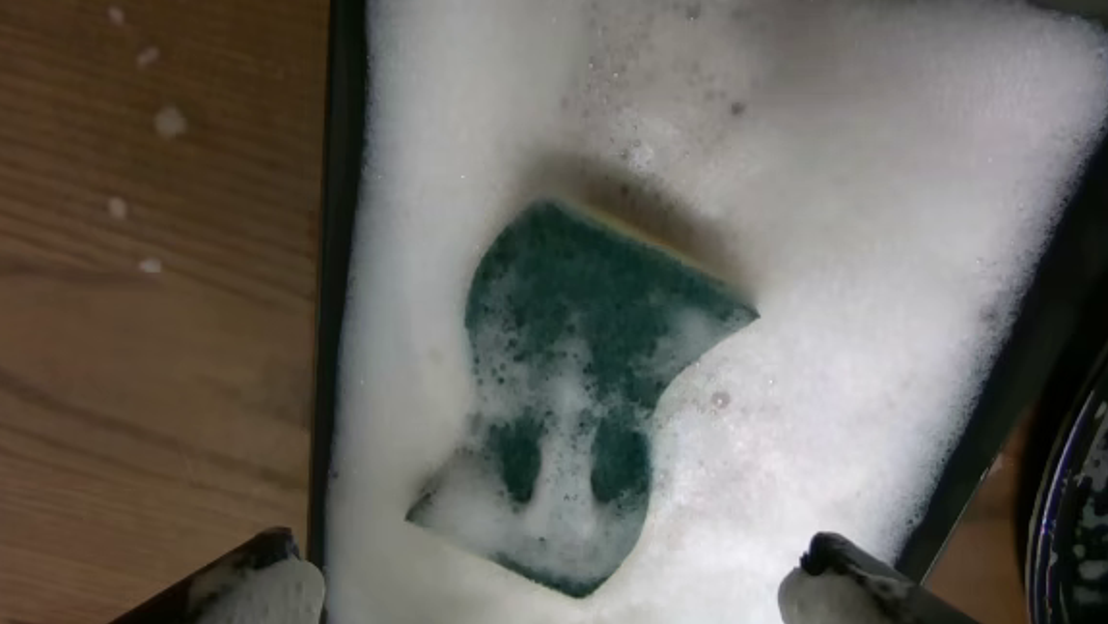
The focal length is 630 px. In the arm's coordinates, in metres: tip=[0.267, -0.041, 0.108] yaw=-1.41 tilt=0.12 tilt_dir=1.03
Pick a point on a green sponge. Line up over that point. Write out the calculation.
Green sponge: at (585, 389)
Where the gripper would land: (579, 332)
Error right in the image ~ 0.003 m
Error up in the image ~ -0.020 m
Image right, in the arm's axes = (cos(yaw), sin(yaw)) = (cos(-1.41), sin(-1.41)) = (0.160, -0.987)
Image up, in the arm's axes = (-sin(yaw), cos(yaw)) = (0.987, 0.160)
Move = error right * image right + error up * image up = 0.003 * (0.160, -0.987) + (-0.020) * (0.987, 0.160) = (-0.019, -0.006) m
New position = tip + move = (0.267, -0.041) + (-0.019, -0.006) = (0.248, -0.047) m
Distance to move = sqrt((-0.019)**2 + (-0.006)**2) = 0.01992 m
Already lined up (within 0.02 m)? 0.01992 < 0.02, so yes
